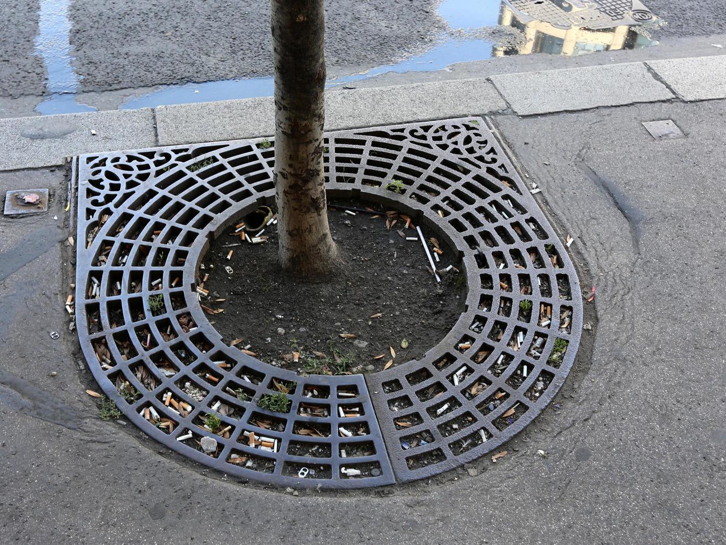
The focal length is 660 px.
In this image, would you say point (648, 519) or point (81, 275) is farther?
point (81, 275)

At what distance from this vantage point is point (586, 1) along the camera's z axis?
6.11m

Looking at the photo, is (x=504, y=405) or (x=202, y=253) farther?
(x=202, y=253)

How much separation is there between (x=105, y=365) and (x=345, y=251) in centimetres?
133

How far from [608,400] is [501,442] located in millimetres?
563

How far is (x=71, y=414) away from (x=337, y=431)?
1.12 metres

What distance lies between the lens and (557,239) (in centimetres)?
357

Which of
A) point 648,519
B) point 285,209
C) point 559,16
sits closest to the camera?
point 648,519

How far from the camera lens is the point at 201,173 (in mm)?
3887

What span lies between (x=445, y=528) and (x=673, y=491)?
93cm

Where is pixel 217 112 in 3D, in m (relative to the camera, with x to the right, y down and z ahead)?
(-0.97, -1.07, 4.38)

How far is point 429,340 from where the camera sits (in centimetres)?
318

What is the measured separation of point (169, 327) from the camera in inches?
121

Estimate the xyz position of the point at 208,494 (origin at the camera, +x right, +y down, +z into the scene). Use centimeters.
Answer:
(-59, 85, 250)

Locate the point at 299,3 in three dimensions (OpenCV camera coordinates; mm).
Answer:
(-239, -1005, 2451)

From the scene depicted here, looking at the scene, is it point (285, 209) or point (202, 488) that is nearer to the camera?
point (202, 488)

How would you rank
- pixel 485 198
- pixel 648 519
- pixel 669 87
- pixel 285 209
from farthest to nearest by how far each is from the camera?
pixel 669 87 → pixel 485 198 → pixel 285 209 → pixel 648 519

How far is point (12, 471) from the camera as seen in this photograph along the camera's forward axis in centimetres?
255

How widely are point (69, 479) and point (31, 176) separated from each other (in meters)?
2.08

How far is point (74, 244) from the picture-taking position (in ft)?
11.4

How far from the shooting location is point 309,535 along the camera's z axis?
7.89ft

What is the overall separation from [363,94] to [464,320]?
2.15m

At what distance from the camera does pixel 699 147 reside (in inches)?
171
